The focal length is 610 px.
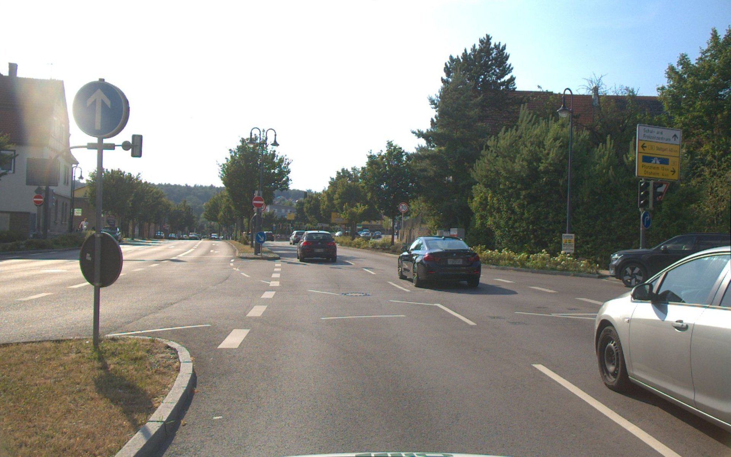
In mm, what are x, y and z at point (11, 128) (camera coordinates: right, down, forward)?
(-25441, -6517, 43497)

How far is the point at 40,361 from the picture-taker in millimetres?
6379

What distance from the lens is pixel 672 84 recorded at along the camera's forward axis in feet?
125

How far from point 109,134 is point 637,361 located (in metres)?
5.96

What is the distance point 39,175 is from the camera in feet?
124

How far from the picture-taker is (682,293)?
5.02 metres

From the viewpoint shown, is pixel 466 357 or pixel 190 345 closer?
pixel 466 357

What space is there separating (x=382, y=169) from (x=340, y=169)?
3528 centimetres

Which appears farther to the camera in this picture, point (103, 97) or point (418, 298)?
point (418, 298)

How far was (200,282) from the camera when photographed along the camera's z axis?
17302 millimetres

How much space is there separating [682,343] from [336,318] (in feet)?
21.7

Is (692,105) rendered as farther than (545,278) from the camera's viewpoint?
Yes

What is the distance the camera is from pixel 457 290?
16132 mm

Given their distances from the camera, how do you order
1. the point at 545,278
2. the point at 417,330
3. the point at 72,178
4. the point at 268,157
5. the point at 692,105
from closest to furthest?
the point at 417,330 → the point at 545,278 → the point at 692,105 → the point at 268,157 → the point at 72,178

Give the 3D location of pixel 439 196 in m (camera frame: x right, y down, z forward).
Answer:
(4.49, -1.79, 40.42)

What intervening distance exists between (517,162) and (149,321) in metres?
21.4

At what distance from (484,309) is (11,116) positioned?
4314 centimetres

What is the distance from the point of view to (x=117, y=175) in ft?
206

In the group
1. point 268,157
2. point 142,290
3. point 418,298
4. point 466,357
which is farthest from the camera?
point 268,157

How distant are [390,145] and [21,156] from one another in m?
26.0

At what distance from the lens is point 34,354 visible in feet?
22.1

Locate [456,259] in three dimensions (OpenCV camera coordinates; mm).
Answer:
(2276, 902, 16505)

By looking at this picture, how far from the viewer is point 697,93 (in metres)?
37.3
